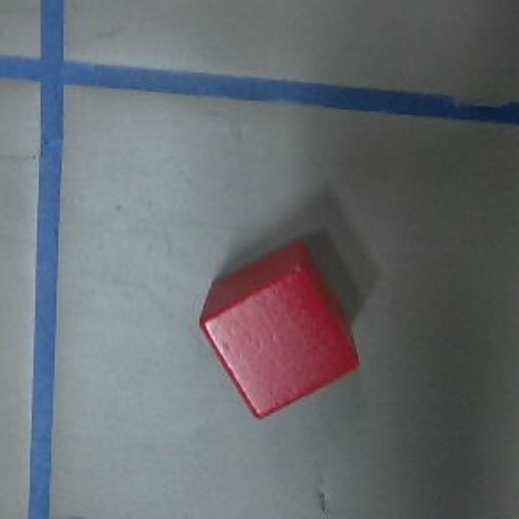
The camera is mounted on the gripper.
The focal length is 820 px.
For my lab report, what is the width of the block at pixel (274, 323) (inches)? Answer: 2.0
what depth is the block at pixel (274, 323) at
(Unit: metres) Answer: 0.322
